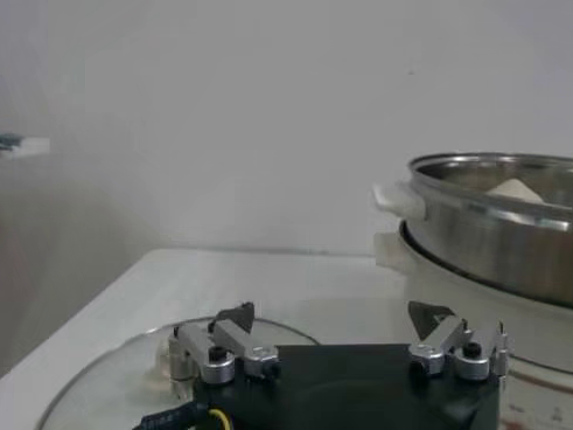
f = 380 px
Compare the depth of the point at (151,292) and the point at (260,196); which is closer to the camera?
the point at (151,292)

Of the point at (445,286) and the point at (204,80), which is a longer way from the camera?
the point at (204,80)

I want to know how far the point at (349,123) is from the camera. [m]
0.646 m

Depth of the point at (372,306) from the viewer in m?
0.538 m

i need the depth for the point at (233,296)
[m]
0.571 m

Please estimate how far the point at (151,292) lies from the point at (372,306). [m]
0.326 m

